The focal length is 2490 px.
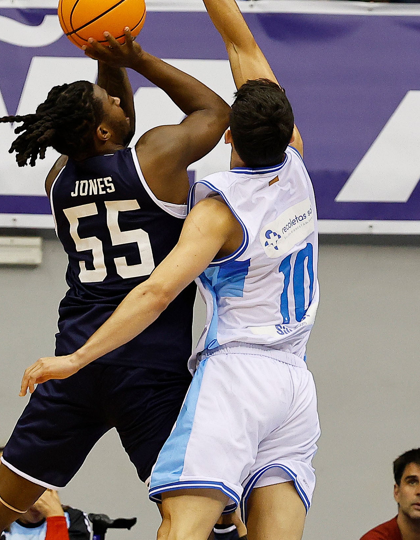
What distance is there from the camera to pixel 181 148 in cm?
863

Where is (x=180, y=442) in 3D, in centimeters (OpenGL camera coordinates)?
(-10, -57, -820)

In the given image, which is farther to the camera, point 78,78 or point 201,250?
point 78,78

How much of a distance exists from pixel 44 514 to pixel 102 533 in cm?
35

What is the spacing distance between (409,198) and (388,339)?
3.25 ft

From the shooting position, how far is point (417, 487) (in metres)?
13.4

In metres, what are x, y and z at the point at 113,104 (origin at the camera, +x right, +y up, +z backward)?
(-0.35, 0.60, -8.95)

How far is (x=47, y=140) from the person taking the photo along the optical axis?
28.3ft

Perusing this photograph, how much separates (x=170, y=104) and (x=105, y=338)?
9.00 m

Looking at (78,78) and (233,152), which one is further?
(78,78)

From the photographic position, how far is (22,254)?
16581 mm

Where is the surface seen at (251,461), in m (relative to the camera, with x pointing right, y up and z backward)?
(0.14, -0.64, -8.29)

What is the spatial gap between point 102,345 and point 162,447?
72 centimetres

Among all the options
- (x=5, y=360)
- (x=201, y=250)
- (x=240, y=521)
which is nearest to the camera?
(x=201, y=250)

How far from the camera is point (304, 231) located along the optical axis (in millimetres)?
8619

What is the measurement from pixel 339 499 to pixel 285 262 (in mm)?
7988

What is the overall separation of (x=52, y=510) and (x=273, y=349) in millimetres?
5246

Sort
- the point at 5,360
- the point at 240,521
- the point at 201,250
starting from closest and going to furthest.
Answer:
the point at 201,250 < the point at 240,521 < the point at 5,360

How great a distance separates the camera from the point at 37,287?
1672 centimetres

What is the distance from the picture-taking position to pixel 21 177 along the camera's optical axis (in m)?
16.4

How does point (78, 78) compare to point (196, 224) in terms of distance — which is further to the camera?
point (78, 78)

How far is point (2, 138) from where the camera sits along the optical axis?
1651 cm

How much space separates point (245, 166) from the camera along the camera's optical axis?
8551 mm
